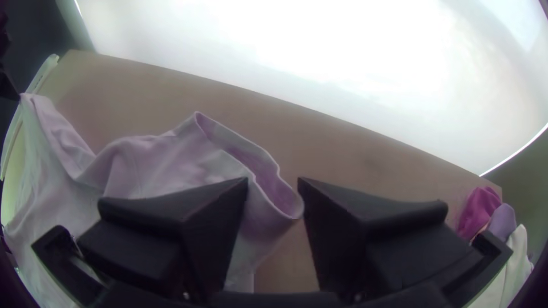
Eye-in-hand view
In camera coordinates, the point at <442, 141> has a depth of 11.3 inches.
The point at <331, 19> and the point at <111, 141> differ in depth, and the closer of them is the point at <111, 141>.
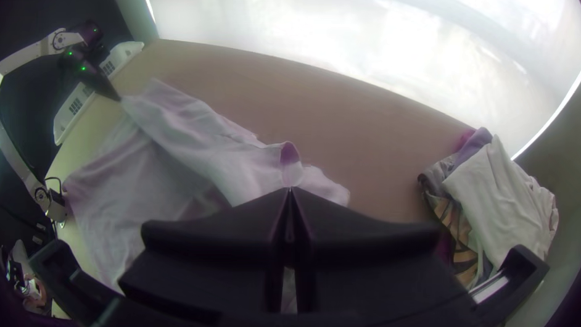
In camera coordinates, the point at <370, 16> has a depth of 17.0 inches.
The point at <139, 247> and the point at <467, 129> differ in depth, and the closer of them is the point at <139, 247>.
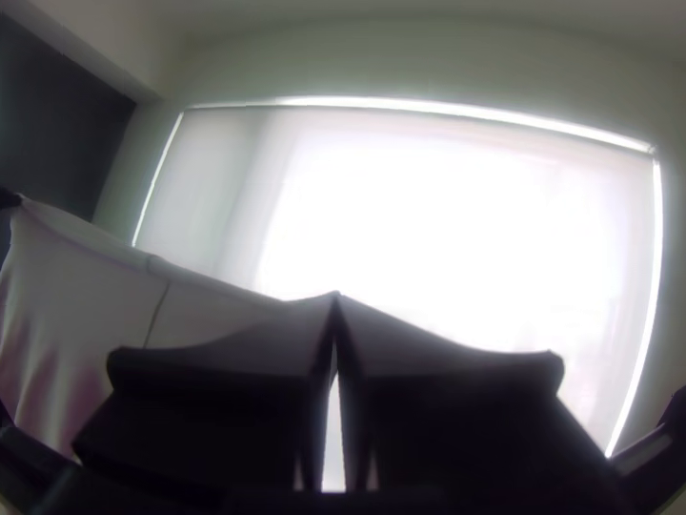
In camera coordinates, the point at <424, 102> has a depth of 33.3 inches.
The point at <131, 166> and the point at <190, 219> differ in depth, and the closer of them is the point at <190, 219>.
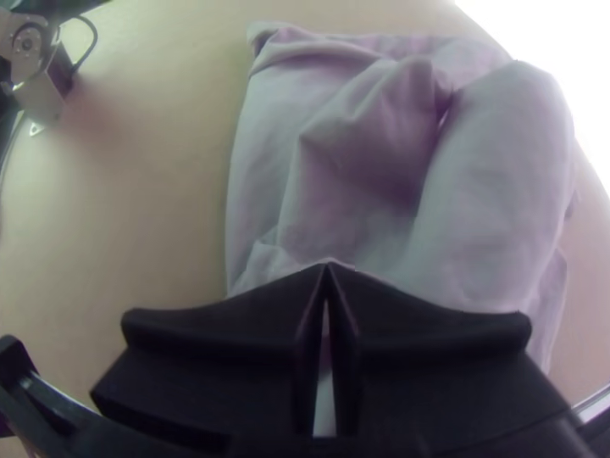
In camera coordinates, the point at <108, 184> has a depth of 7.9 inches.
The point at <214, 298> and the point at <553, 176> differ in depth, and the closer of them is the point at <553, 176>.
